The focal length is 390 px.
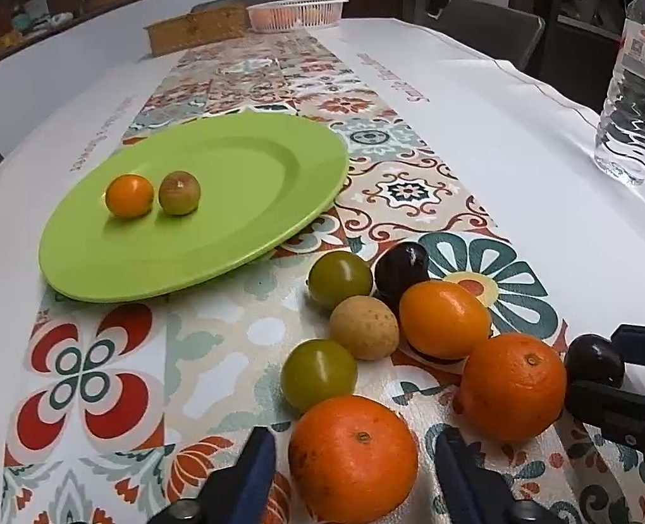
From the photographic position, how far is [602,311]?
0.165 meters

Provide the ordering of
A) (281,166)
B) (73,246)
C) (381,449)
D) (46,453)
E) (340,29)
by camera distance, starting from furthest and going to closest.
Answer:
(340,29), (281,166), (73,246), (46,453), (381,449)

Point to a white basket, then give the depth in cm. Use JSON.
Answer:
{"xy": [295, 12], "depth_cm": 84.5}

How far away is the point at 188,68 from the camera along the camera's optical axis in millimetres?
633

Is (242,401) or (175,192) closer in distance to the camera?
(242,401)

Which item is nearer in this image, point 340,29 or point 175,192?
point 175,192

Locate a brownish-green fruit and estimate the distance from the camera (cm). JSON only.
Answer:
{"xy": [179, 192], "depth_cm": 22.2}

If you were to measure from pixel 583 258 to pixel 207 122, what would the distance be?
307 millimetres

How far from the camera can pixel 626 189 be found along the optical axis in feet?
0.860

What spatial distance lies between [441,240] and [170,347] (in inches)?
5.89

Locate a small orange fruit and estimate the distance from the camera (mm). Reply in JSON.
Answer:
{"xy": [129, 196], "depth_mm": 230}

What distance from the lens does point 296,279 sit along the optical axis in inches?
7.57

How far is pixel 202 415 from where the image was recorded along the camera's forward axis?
0.141 m

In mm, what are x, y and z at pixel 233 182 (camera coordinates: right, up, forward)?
(-61, 55, 260)

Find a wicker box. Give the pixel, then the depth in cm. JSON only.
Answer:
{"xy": [198, 31], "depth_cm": 84.2}

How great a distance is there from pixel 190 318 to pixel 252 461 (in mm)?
101

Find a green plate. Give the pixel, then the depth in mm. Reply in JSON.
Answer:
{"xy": [258, 160], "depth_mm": 279}

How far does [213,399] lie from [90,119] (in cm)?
55.3

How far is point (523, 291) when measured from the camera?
0.177 m

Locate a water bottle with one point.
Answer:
(643,78)

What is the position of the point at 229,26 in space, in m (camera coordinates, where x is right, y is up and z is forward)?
(-0.243, 0.615, 0.850)

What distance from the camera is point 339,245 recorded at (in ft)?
0.686

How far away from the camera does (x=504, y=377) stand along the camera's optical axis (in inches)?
4.36
